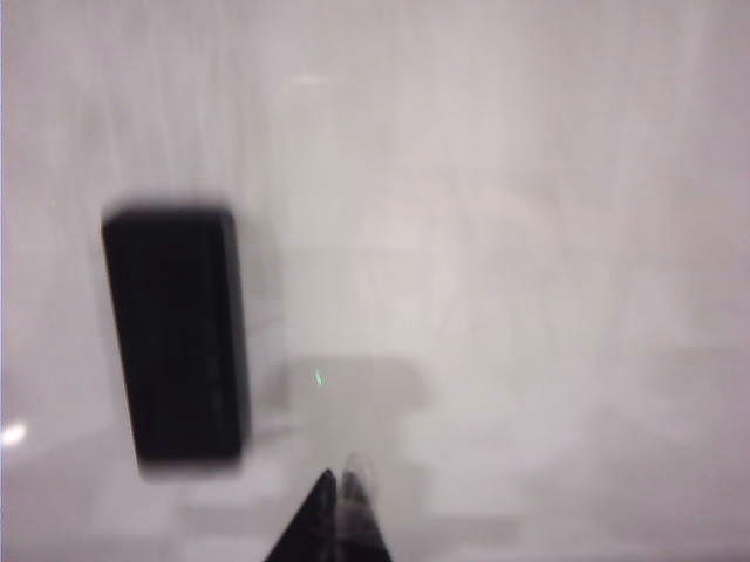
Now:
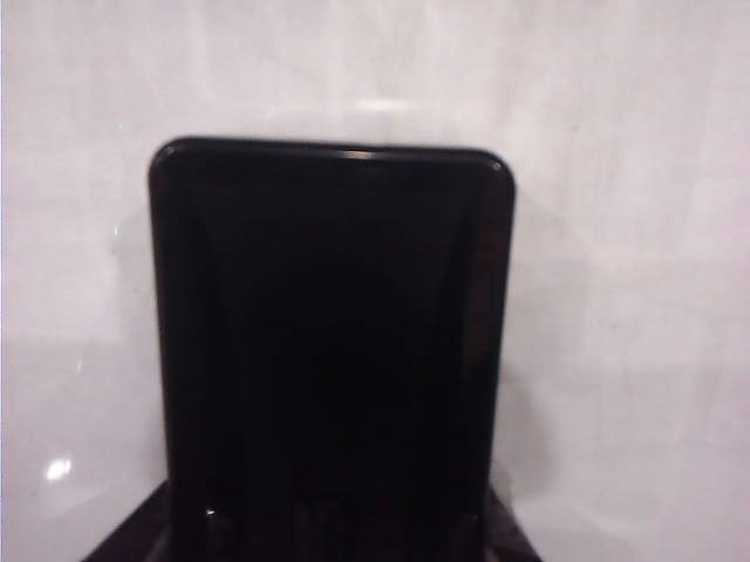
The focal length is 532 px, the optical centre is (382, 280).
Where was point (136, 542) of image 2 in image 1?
on the gripper
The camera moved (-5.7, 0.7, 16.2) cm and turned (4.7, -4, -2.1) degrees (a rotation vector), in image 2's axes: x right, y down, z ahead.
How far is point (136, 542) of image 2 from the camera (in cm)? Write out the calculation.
Same point in image 1: it moves with the camera, so can't triangulate
Estimated depth ≈ 8.0 cm
